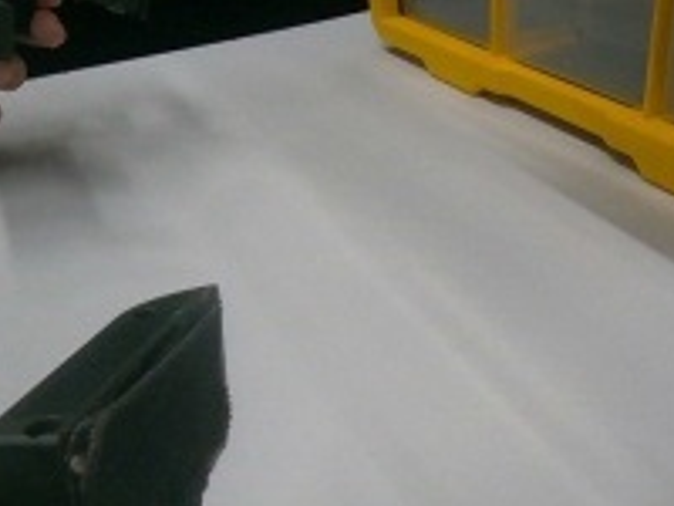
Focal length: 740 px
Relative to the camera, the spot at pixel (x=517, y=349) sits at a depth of 24.6 centimetres.
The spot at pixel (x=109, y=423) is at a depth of 7.2 centimetres.
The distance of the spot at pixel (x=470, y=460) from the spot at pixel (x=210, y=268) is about 15.3 centimetres.
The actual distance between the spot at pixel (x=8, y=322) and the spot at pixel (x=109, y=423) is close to 26.0 centimetres.
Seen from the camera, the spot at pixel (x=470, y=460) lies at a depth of 20.9 centimetres.
